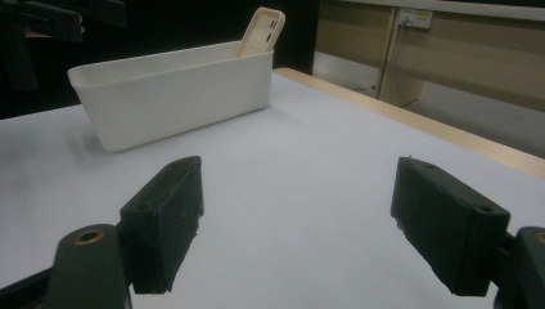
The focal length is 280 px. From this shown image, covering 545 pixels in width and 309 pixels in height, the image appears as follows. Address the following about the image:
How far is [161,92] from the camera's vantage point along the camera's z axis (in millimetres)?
354

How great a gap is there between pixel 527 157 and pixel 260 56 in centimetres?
40.1

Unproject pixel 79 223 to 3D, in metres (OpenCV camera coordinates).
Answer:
(-0.184, 0.065, 0.265)

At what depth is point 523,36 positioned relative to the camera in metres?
1.198

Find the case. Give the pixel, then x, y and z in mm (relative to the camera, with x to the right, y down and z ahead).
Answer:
(262, 30), at (-14, -205, 457)

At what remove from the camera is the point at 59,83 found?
72.4 cm

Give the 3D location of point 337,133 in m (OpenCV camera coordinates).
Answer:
(0.096, -0.032, 0.406)

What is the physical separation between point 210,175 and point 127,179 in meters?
0.094

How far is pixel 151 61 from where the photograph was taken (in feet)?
1.368

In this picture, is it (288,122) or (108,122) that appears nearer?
(108,122)

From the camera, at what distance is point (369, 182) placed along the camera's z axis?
1.030 ft

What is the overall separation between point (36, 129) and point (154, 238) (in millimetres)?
474

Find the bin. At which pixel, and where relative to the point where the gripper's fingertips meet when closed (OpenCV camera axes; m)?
(178,97), offset (-0.133, -0.085, 0.257)

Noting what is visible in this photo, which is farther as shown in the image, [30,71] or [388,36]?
[388,36]

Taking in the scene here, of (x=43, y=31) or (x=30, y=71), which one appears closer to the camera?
(x=43, y=31)

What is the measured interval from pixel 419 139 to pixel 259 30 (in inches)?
11.99

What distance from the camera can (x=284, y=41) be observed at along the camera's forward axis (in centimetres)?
125.8

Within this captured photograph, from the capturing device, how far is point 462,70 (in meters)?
1.414

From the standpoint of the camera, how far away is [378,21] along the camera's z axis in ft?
5.335
